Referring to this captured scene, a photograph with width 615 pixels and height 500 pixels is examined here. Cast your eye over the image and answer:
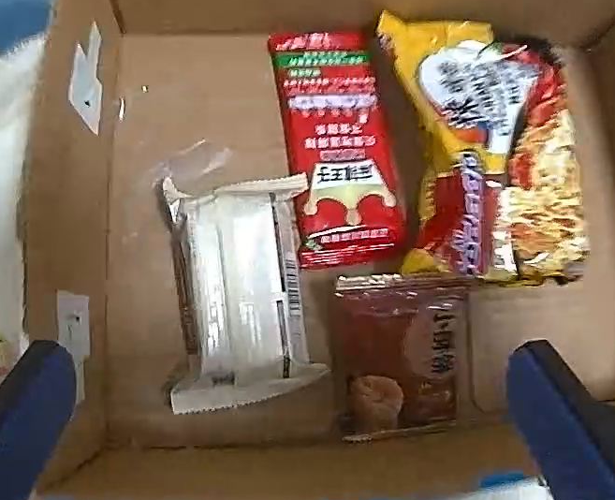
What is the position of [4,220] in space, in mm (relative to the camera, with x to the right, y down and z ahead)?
(-165, -13, 282)

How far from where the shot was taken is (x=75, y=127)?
245mm

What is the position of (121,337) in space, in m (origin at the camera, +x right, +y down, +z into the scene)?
(-0.096, 0.047, 0.287)

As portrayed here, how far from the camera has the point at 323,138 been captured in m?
0.310

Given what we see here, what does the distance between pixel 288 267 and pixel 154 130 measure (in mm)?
108

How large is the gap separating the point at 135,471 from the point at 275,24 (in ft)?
0.821

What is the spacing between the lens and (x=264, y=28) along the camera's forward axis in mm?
317

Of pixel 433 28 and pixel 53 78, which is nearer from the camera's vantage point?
pixel 53 78

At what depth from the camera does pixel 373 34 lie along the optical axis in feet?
1.074

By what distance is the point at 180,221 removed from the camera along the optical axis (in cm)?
28.2

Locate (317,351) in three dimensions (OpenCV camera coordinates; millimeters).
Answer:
(5, 53, 294)

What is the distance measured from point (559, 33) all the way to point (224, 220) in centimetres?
24.9

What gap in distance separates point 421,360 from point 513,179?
10.5 cm

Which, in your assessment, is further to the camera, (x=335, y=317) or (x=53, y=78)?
(x=335, y=317)

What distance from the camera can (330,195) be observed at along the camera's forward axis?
305 mm

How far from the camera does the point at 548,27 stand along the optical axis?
12.86 inches

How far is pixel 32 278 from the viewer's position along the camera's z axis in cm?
19.8

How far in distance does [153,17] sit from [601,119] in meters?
0.295

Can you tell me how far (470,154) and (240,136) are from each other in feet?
0.410

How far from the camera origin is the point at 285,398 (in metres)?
0.292
